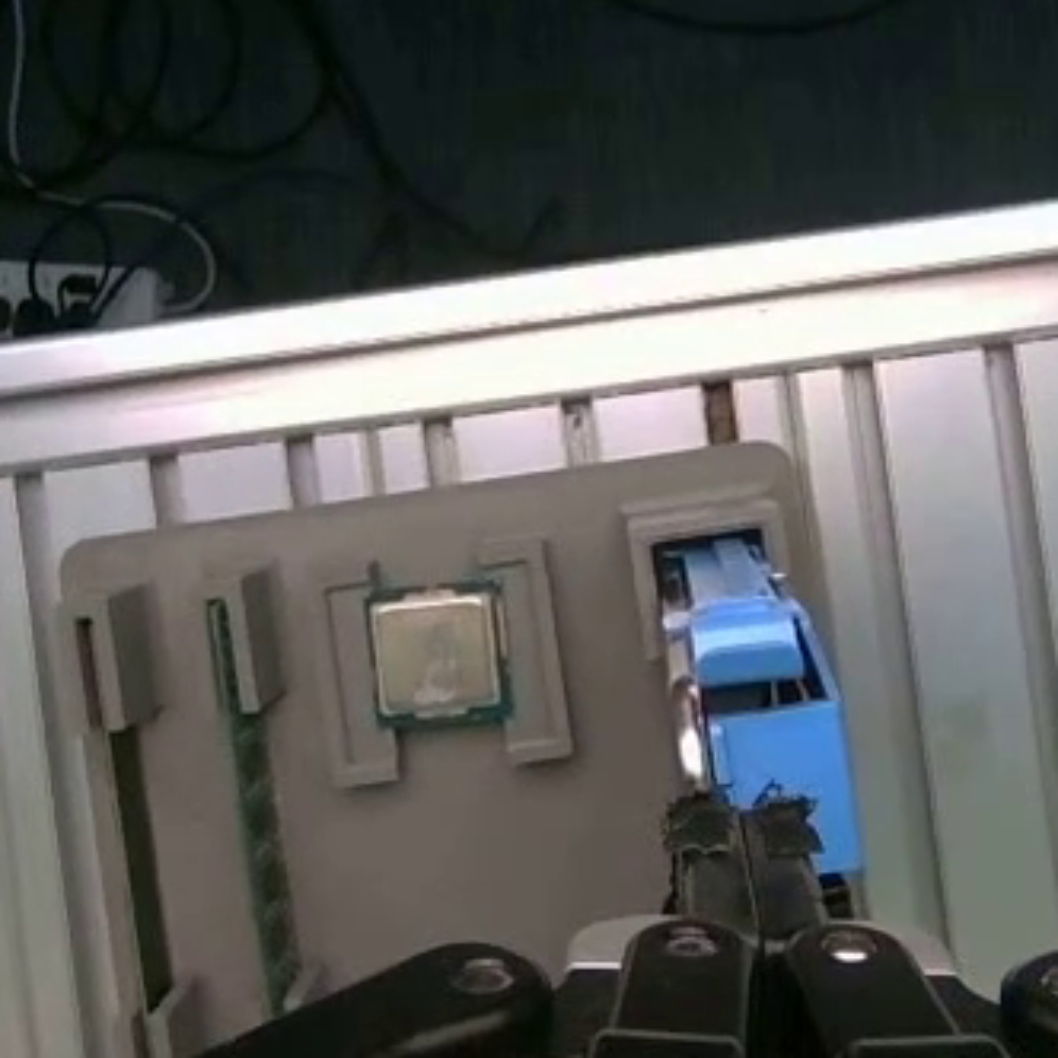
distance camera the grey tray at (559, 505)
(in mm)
Maybe 346 millimetres.
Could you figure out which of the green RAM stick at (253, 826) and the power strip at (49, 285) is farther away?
The power strip, I'd say.
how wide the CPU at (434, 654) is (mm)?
I'd say 33 millimetres.
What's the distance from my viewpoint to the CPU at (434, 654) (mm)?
Roughly 334 millimetres from the viewpoint.
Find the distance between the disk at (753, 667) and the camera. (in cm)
Maybe 19.2 centimetres.
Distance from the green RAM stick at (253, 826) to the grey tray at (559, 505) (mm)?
115 millimetres
